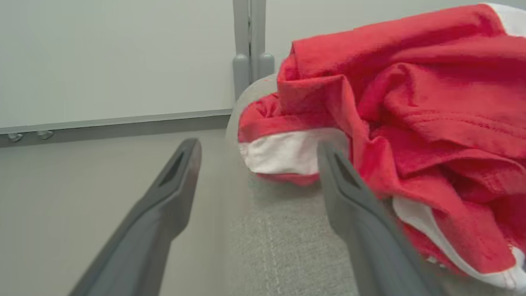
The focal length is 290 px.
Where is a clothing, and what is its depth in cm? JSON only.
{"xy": [470, 107], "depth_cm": 15.6}
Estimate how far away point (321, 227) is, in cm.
20.9
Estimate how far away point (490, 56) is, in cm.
14.7
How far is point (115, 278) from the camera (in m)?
0.061
